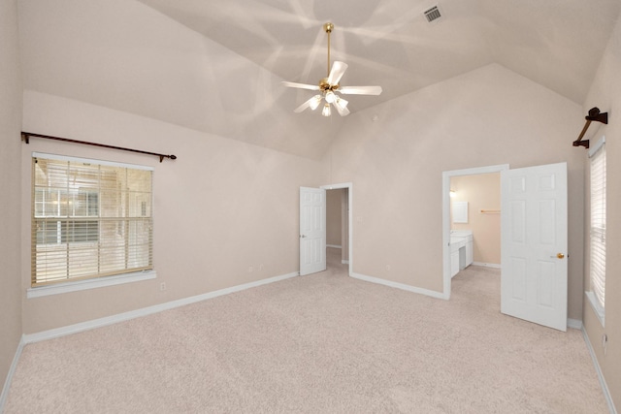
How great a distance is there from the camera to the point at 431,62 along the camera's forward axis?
3.57 m

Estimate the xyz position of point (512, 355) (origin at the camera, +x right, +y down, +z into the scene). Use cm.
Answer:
(200, 147, 246)

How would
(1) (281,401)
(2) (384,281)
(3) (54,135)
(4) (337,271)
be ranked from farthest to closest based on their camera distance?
(4) (337,271) → (2) (384,281) → (3) (54,135) → (1) (281,401)

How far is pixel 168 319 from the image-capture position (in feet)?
10.9

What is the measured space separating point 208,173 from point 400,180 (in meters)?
3.44

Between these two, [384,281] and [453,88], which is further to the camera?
[384,281]

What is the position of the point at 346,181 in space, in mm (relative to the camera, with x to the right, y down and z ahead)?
(814, -564, 5562)

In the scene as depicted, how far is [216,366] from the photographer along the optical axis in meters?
2.31

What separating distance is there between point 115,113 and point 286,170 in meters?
2.98

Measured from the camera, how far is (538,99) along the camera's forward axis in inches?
129

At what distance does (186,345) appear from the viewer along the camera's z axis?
2674mm

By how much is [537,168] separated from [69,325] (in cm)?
600

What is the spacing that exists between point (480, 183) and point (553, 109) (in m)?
3.46

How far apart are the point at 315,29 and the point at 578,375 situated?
4232 mm

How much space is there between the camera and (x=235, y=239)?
4.55 m

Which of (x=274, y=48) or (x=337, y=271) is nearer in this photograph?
(x=274, y=48)

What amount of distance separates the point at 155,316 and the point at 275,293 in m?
1.78

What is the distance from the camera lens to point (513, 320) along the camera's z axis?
322cm

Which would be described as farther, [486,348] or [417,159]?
[417,159]

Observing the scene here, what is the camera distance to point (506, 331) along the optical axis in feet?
9.66

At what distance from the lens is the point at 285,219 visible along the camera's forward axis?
538cm

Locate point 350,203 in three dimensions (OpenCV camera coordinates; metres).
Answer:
(0.88, -0.08, 5.41)

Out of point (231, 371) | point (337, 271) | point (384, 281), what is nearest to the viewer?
point (231, 371)
